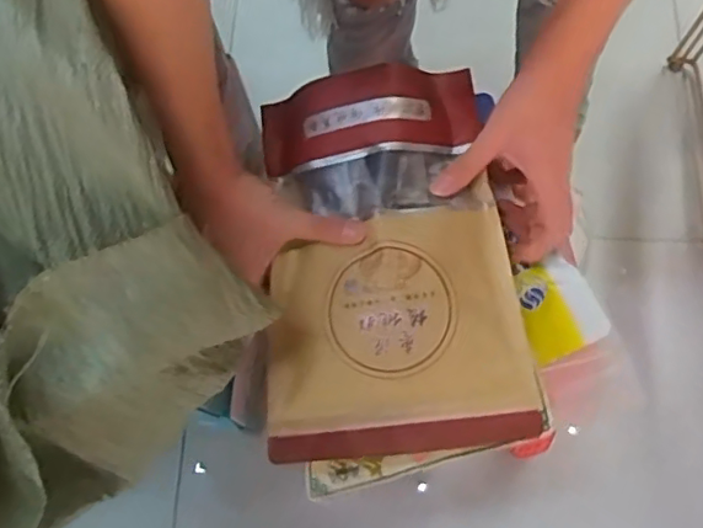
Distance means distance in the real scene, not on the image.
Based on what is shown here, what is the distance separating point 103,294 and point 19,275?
71mm

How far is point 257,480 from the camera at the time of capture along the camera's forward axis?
983 millimetres

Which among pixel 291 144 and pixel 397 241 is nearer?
pixel 397 241

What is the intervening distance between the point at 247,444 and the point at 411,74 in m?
0.64

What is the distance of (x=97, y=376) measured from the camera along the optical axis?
0.37 meters

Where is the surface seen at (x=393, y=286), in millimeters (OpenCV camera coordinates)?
(31, 16, 501)

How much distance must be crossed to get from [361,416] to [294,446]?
0.05 metres

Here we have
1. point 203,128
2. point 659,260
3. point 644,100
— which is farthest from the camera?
point 644,100

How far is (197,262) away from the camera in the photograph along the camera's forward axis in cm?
40.2

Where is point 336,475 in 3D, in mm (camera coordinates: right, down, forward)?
(-13, 175, 572)

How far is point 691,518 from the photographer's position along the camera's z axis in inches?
37.79

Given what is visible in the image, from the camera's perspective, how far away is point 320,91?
542 mm

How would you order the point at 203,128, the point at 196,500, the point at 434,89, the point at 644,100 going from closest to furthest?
the point at 203,128 → the point at 434,89 → the point at 196,500 → the point at 644,100

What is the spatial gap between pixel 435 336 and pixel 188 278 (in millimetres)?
185

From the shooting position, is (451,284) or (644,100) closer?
(451,284)

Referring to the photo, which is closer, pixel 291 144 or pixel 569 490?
pixel 291 144

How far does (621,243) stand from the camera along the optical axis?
3.691ft

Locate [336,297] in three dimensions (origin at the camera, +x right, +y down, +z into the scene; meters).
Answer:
(-0.011, 0.024, 0.506)

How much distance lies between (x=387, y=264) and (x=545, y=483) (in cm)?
61.9

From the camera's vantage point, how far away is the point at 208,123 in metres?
0.47

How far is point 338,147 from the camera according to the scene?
55.3 centimetres

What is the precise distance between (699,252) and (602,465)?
351mm

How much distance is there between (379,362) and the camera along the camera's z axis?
1.618 feet
